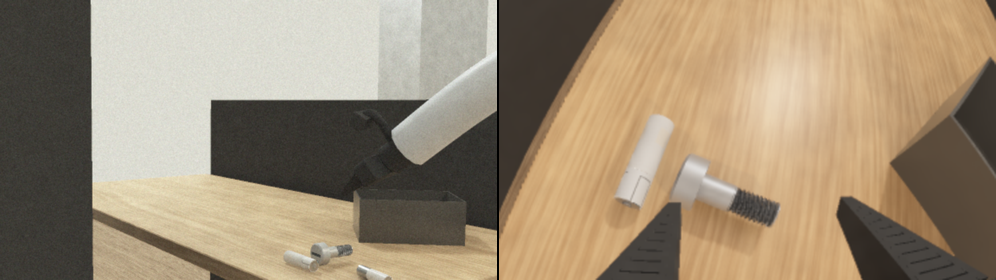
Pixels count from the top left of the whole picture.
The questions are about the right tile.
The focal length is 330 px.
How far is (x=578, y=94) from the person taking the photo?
0.256m

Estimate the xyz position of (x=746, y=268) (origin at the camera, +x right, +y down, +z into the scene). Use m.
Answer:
(0.001, 0.092, 0.228)

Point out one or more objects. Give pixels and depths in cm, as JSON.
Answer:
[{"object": "bin", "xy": [977, 192], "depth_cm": 22.8}, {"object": "bolt", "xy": [719, 193], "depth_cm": 21.9}, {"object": "battery", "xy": [644, 163], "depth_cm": 22.4}]

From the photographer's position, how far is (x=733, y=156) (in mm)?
266

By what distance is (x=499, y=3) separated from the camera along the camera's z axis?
0.501 meters

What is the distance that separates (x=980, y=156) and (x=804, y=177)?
146mm

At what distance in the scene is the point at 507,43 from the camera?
0.577 meters

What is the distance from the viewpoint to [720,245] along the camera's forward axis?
231 mm

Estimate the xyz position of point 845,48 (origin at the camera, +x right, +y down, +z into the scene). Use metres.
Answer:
(0.112, -0.099, 0.357)

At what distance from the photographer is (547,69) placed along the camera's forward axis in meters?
0.800

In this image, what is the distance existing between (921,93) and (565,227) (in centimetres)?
38.3

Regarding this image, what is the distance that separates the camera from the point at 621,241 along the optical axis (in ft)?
0.705

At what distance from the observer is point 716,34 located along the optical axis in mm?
322
